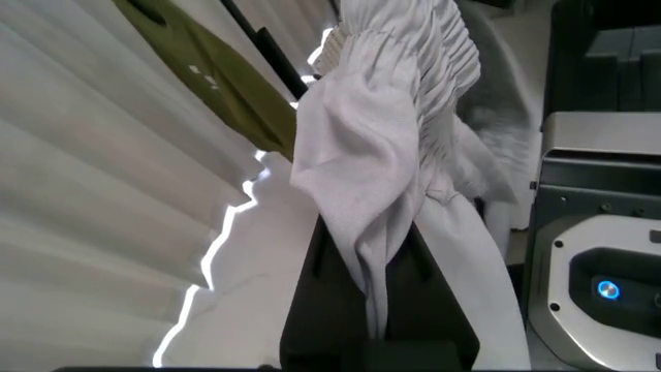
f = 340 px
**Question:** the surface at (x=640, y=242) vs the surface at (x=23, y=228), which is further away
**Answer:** The surface at (x=23, y=228).

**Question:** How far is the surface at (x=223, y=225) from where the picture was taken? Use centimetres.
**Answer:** Approx. 157.0 cm.

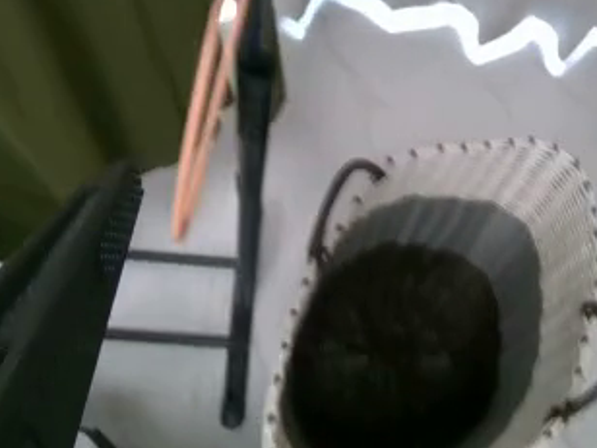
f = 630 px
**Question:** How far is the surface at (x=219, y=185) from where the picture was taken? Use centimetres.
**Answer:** Approx. 121.7 cm.

